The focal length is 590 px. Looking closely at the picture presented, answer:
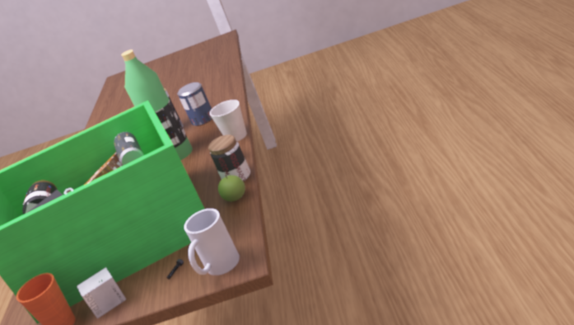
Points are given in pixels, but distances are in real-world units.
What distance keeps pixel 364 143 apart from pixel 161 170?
156.6cm

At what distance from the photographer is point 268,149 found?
2834mm

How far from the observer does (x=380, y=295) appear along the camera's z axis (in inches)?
71.49

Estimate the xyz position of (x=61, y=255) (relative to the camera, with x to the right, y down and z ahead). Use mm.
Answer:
(-439, 180, 1133)

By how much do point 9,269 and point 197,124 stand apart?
2.412ft

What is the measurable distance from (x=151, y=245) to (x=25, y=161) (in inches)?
15.03

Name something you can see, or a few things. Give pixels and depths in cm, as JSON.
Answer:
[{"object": "cup", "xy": [229, 120], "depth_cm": 151.2}, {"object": "jar", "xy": [229, 157], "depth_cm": 132.7}, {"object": "can", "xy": [127, 148], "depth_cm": 125.6}]

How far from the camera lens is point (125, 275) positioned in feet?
3.943

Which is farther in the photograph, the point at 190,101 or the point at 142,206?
the point at 190,101

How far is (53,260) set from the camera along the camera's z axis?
1.131 meters

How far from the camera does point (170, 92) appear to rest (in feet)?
6.689

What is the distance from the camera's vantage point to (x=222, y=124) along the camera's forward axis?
1522mm

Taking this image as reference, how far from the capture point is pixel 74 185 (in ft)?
4.545

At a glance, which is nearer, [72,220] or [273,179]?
[72,220]

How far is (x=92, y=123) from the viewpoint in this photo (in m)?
2.042

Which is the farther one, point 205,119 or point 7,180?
point 205,119

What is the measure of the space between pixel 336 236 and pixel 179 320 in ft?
2.054

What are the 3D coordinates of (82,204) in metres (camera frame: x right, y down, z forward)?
(-0.389, 0.079, 1.110)
